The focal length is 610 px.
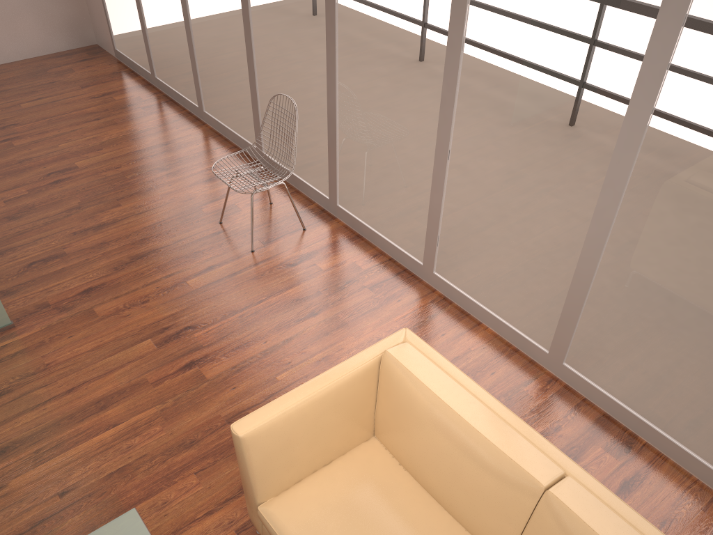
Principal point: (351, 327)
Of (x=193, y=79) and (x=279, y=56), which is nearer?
(x=279, y=56)

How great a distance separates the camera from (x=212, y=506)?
2.85 meters

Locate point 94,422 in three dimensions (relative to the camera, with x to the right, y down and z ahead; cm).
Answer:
(-134, 50, 320)

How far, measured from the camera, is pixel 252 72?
15.4 ft

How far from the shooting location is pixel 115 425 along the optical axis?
319 centimetres

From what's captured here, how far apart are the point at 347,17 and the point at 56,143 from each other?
3212mm

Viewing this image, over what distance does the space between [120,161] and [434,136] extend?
3044 millimetres

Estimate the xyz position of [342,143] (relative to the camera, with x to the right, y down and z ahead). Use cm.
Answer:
(-6, -124, 415)

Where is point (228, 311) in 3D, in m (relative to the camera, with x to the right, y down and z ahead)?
(-0.78, -0.10, 3.85)

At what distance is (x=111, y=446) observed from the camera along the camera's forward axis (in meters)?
3.09

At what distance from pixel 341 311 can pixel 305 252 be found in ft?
2.21

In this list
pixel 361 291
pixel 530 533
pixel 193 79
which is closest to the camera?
pixel 530 533

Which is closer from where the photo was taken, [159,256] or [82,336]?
[82,336]

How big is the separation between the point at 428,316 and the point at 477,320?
30 cm

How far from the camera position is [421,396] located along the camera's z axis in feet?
7.55

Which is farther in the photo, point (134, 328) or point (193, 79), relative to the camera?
point (193, 79)

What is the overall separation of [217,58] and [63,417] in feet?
10.7

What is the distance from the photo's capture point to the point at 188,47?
5379mm

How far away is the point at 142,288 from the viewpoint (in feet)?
13.1

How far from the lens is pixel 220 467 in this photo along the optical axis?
3007mm

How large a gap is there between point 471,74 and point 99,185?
3.24 m

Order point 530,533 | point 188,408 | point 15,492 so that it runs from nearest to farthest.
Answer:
point 530,533, point 15,492, point 188,408

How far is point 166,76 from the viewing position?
6048 millimetres
